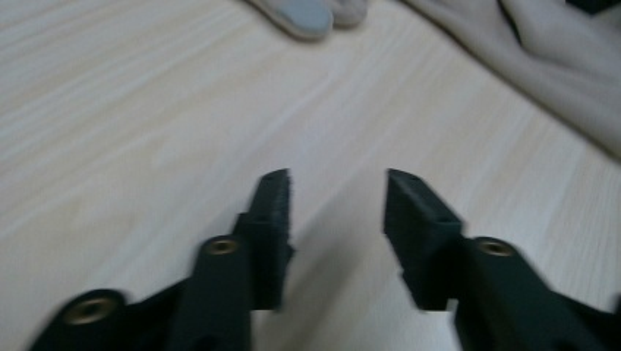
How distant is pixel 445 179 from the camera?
5.71 inches

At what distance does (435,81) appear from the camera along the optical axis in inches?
6.87

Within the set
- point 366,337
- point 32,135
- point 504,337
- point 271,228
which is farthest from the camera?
point 32,135

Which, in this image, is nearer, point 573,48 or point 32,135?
point 32,135

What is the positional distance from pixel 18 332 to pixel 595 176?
24.4 centimetres

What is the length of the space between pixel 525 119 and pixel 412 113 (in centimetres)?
6.2

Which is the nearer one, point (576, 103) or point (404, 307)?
point (404, 307)

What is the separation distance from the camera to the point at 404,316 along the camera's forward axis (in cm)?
11.6

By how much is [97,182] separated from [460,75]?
0.620ft

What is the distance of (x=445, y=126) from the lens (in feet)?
0.524

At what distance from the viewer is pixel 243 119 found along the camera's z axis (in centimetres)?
15.0

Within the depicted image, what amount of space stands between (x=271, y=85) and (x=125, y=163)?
0.077 metres

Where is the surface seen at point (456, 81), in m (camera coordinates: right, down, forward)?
(0.082, -0.052, 0.176)

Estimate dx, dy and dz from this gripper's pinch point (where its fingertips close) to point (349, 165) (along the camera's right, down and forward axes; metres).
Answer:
(0.007, -0.011, 0.031)

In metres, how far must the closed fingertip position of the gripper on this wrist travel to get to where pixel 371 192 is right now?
0.031

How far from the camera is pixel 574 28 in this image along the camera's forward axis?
180 millimetres

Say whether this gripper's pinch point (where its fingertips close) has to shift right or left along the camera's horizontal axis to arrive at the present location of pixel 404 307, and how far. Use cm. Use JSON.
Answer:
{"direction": "right", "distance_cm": 2.5}

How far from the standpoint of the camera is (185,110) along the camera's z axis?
149mm

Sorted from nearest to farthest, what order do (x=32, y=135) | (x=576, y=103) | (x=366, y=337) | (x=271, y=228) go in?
(x=271, y=228), (x=366, y=337), (x=32, y=135), (x=576, y=103)

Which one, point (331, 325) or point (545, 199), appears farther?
point (545, 199)

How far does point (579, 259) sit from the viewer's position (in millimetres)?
132

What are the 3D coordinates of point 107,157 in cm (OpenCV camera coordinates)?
(-8.6, -0.8, 13.4)

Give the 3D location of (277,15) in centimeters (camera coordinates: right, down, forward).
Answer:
(-1.8, -9.0, 17.7)

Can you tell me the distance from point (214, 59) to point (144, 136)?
0.056 meters

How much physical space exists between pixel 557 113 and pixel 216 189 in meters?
0.182

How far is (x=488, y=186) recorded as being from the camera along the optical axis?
0.145 m

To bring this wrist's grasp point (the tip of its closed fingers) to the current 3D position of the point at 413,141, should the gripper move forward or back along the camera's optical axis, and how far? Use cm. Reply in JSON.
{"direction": "forward", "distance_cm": 4.1}
